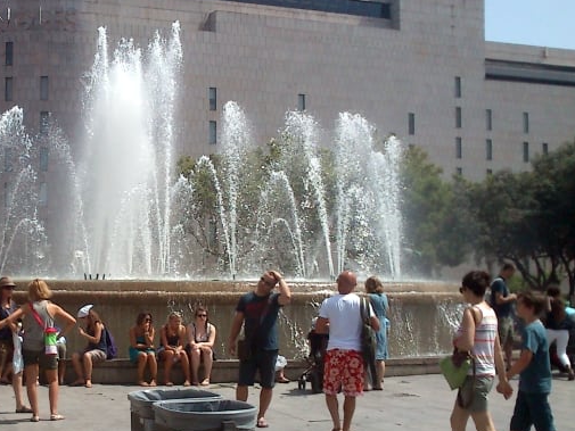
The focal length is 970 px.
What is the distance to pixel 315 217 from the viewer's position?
48075mm

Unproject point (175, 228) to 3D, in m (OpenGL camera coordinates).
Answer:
(-5.67, -0.64, -49.27)

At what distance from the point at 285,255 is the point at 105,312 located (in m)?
33.9

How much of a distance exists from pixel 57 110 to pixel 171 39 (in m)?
8.95

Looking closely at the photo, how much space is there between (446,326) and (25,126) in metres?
51.6

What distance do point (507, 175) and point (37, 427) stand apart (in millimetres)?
49884

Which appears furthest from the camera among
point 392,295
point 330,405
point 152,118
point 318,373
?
point 152,118

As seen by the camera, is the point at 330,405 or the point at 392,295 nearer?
the point at 330,405

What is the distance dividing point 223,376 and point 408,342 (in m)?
3.65

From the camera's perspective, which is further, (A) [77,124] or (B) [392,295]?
(A) [77,124]

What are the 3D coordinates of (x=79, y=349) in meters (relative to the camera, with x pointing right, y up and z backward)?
(-3.02, -1.95, -13.99)

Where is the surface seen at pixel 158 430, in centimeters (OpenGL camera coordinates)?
(-73, -123, -553)

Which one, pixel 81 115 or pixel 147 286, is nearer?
pixel 147 286

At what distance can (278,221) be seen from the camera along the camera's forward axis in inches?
1863

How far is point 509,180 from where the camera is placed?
56.2m

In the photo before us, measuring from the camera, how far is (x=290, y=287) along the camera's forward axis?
51.1 ft

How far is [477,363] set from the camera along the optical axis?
7.44 meters

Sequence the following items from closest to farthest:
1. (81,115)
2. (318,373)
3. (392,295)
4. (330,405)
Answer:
(330,405) < (318,373) < (392,295) < (81,115)

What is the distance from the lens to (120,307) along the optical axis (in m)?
14.1

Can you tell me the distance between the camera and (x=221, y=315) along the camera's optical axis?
14400 mm

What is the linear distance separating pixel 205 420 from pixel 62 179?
193ft

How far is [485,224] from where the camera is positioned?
58.6m

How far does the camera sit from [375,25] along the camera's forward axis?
7629 cm
